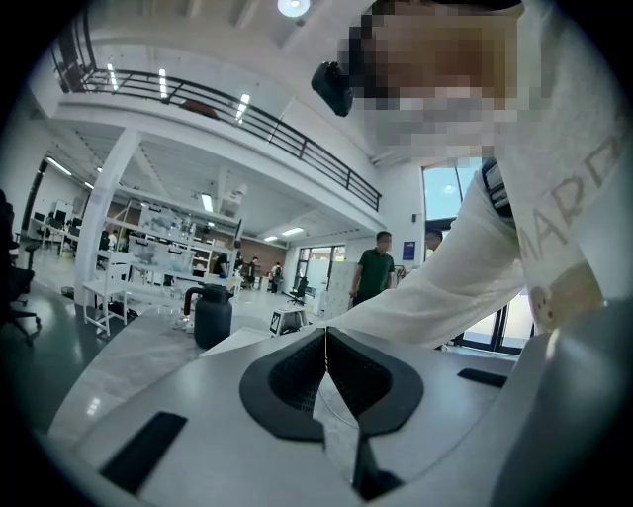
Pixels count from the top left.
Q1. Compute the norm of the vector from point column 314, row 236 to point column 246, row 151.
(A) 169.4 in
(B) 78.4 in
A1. A

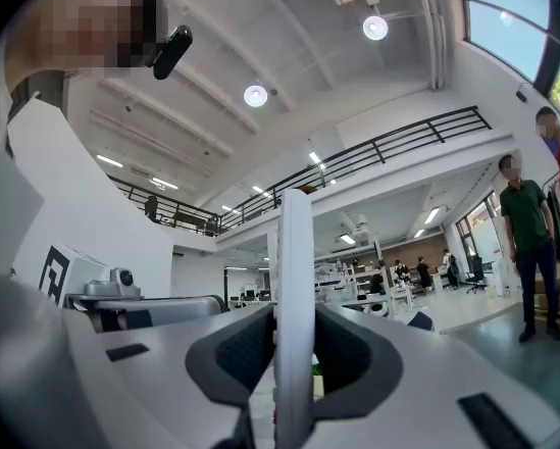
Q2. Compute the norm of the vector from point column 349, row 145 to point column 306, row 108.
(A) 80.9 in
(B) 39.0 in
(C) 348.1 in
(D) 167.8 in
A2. A

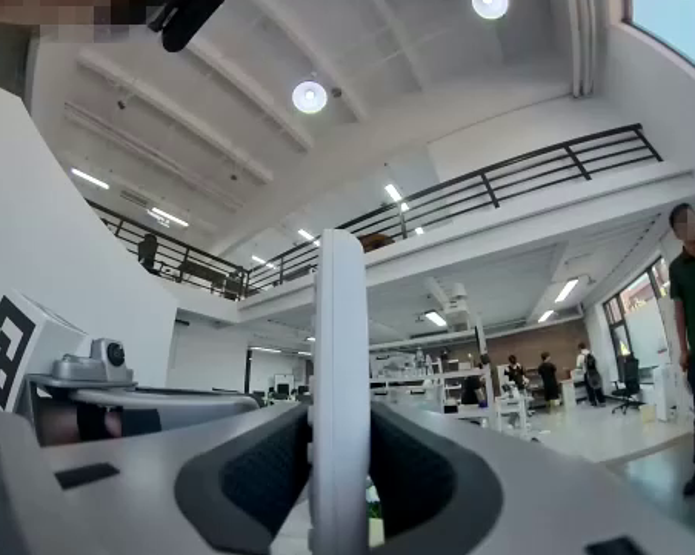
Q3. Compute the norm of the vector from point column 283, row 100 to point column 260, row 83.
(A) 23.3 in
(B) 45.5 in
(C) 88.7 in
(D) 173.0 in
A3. A

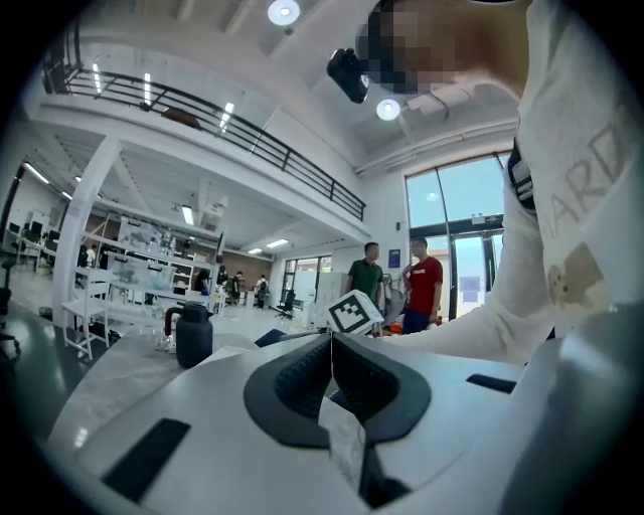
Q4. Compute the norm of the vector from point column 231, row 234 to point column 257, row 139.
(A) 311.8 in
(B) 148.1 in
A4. B

